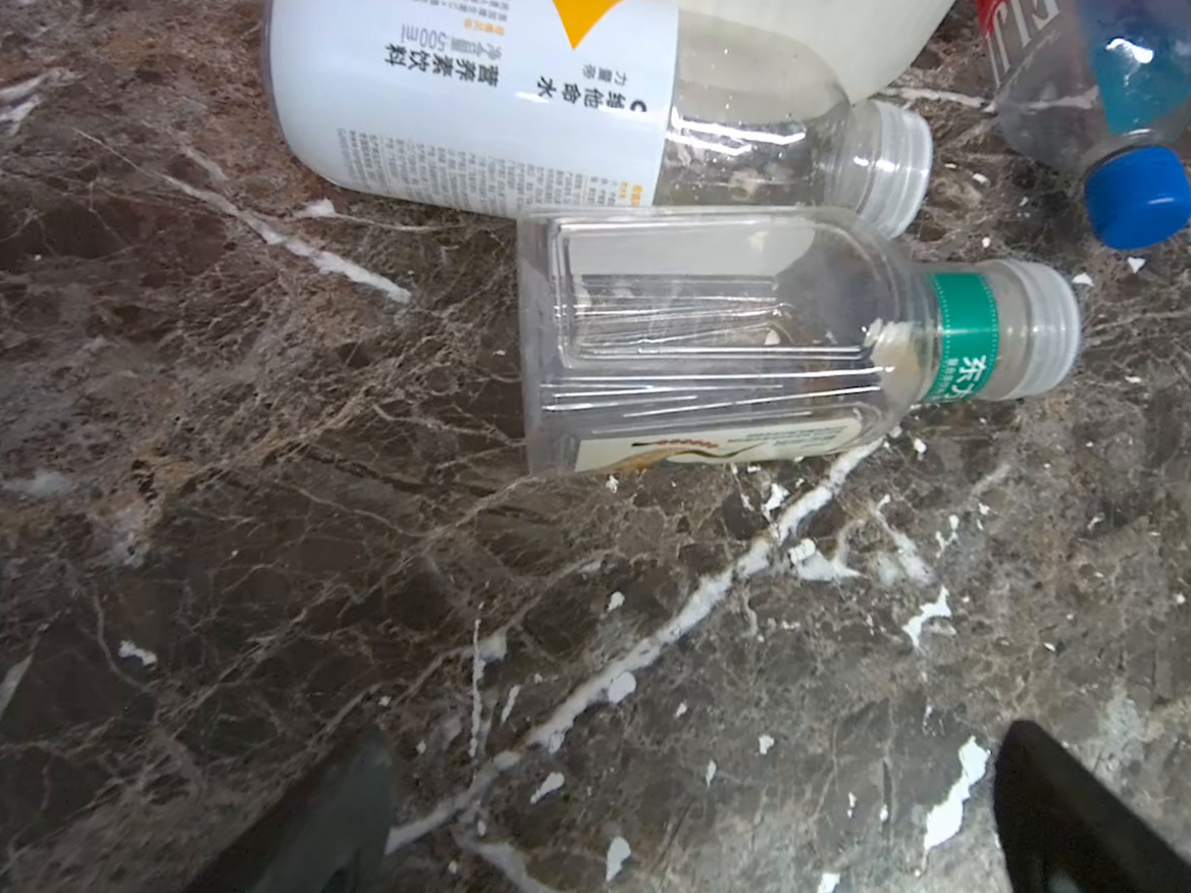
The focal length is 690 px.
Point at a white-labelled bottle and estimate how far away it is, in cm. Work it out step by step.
Pixel: (487, 85)
Edges: (263, 38), (930, 171)
Span in the image = sqrt((930 - 263)**2 + (171 - 38)**2) = 680 px
Physical span ~ 18.6 cm
Depth = focal length * physical span / span in the image = 690 * 18.6 / 680 = 18.9 cm
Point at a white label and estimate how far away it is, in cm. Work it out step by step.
Pixel: (773, 441)
Edges: (576, 457), (857, 434)
Span in the image = sqrt((857 - 576)**2 + (457 - 434)**2) = 282 px
Physical span ~ 7.5 cm
Depth = focal length * physical span / span in the image = 690 * 7.5 / 282 = 18.4 cm
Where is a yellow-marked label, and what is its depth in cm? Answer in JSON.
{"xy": [582, 3], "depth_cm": 18.3}
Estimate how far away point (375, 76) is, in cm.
17.1
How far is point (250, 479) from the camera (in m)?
0.188
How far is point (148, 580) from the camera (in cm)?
17.5
